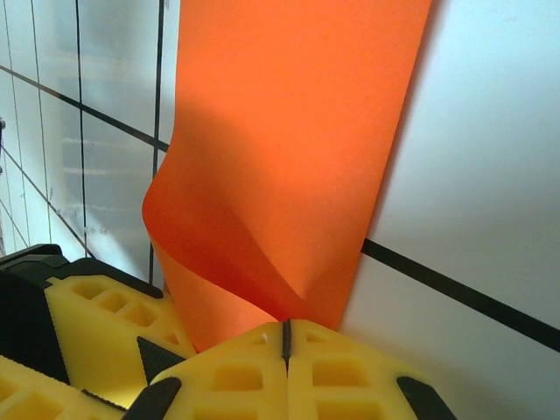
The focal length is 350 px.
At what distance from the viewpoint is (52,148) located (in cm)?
27.6

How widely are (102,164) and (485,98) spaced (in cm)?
20.0

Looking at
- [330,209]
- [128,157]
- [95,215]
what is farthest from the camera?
[95,215]

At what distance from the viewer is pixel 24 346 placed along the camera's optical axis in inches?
5.17

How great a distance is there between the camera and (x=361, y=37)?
7.7 cm

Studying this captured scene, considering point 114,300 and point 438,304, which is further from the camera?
point 114,300

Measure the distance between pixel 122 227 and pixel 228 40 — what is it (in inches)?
5.16

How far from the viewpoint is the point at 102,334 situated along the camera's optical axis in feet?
0.38

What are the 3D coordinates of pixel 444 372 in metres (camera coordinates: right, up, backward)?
(0.037, -0.035, -0.076)

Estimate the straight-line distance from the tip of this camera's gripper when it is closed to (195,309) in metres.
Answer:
0.04

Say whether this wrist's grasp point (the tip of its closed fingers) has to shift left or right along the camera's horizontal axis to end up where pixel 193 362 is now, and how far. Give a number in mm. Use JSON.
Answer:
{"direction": "left", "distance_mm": 19}

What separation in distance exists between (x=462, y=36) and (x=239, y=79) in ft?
0.21

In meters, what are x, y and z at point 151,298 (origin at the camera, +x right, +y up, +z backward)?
(-0.049, -0.032, -0.131)

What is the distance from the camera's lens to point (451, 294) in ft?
0.24

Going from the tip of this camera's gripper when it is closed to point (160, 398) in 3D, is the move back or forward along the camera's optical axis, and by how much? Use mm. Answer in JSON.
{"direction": "back", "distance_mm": 35}

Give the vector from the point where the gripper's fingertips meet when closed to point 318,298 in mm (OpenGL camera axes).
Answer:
(9, 11, -3)

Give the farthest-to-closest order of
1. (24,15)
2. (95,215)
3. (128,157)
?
1. (24,15)
2. (95,215)
3. (128,157)

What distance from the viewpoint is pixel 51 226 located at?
31.7 cm

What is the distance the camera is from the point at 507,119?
0.202ft

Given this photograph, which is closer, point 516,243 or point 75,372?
point 516,243

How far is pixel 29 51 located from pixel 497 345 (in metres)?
0.37

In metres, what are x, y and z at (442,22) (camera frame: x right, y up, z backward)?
(0.032, 0.037, -0.067)

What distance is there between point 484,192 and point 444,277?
2.0cm

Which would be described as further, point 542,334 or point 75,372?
point 75,372

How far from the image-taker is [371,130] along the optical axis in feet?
0.26

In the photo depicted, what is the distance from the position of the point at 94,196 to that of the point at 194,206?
12.6 cm

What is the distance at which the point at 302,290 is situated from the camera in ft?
0.33
